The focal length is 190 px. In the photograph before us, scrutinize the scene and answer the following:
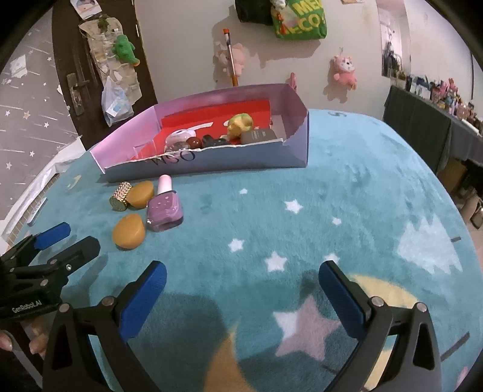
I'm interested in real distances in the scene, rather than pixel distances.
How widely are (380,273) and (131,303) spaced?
0.515 feet

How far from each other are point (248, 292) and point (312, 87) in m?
1.354

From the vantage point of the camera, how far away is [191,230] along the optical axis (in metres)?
0.162

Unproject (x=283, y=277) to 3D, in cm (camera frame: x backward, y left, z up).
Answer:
(-12.0, -2.9, -4.7)

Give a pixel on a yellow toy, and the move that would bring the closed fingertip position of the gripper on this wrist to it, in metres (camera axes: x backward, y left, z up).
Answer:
[240, 124], offset (-0.117, 0.003, 0.157)

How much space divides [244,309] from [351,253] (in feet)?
0.291

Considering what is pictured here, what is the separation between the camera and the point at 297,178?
0.192 meters

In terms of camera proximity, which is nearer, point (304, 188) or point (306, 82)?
point (304, 188)

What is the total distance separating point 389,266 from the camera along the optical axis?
104 millimetres

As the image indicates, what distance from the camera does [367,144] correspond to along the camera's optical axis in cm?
23.1

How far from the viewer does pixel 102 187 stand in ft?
0.836

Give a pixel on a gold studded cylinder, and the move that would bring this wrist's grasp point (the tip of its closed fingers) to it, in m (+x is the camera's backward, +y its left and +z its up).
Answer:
[120,198], offset (-0.060, 0.148, 0.050)

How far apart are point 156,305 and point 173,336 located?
29mm

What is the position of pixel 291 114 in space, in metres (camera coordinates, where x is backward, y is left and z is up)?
(-0.291, -0.089, 0.169)

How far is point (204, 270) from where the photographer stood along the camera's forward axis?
0.133 meters

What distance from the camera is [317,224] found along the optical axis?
5.75 inches

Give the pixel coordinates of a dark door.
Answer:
(91,69)

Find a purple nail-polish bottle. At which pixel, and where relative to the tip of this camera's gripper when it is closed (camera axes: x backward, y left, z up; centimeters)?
(165, 208), offset (-3.2, 7.2, 3.7)

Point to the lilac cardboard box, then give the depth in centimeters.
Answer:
(212,160), 20.2 centimeters

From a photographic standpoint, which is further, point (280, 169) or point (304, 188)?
point (280, 169)

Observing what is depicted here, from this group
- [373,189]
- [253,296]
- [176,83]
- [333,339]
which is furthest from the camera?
[176,83]

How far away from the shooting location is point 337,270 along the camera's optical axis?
3.50 inches
